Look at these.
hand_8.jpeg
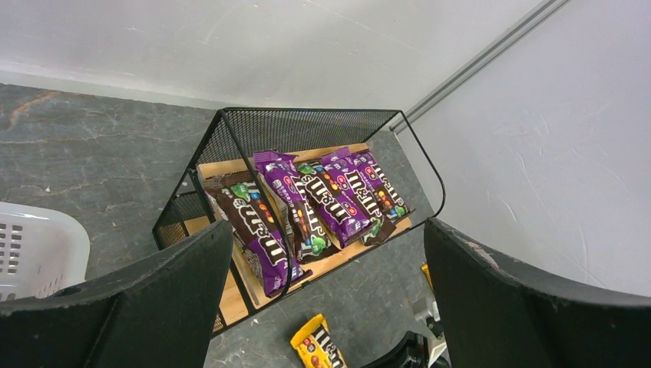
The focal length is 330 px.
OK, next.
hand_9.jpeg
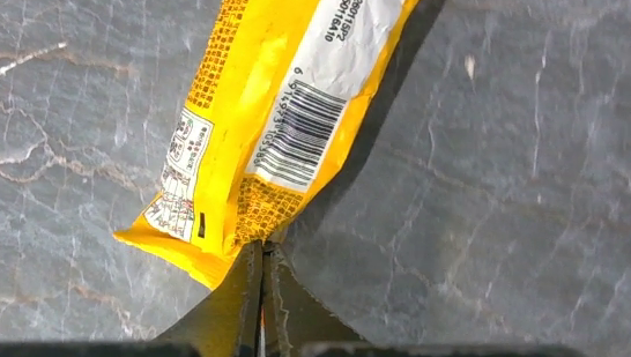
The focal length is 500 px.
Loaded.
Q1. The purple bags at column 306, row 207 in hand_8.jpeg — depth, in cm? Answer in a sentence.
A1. From the lens, the purple bags at column 306, row 207 in hand_8.jpeg is about 35.2 cm away.

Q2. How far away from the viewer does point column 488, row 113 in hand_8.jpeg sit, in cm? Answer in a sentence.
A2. Point column 488, row 113 in hand_8.jpeg has a depth from the camera of 82.4 cm.

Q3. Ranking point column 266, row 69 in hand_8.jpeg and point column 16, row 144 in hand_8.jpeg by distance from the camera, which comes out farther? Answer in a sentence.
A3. For point column 266, row 69 in hand_8.jpeg versus point column 16, row 144 in hand_8.jpeg, the deeper object is point column 266, row 69 in hand_8.jpeg.

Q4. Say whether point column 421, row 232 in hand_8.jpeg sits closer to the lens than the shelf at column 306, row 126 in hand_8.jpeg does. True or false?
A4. False

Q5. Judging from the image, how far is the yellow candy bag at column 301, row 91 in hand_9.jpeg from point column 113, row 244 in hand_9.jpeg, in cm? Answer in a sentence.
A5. From the yellow candy bag at column 301, row 91 in hand_9.jpeg to point column 113, row 244 in hand_9.jpeg it is 9.5 cm.

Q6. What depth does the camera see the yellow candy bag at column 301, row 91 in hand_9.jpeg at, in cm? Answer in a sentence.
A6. The yellow candy bag at column 301, row 91 in hand_9.jpeg sits 13.4 cm from the camera.

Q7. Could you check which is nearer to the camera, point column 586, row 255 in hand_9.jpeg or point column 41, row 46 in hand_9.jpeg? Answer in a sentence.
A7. Of point column 41, row 46 in hand_9.jpeg and point column 586, row 255 in hand_9.jpeg, the one nearer the lens is point column 586, row 255 in hand_9.jpeg.

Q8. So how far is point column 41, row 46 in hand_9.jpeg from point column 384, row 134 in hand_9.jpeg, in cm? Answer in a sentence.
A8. The estimated distance from point column 384, row 134 in hand_9.jpeg to point column 41, row 46 in hand_9.jpeg is 13.0 cm.

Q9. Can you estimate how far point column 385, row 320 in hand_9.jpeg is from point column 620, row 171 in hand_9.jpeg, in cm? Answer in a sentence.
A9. Point column 620, row 171 in hand_9.jpeg and point column 385, row 320 in hand_9.jpeg sit about 8.2 cm from each other.

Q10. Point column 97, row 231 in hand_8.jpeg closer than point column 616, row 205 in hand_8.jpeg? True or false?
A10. True

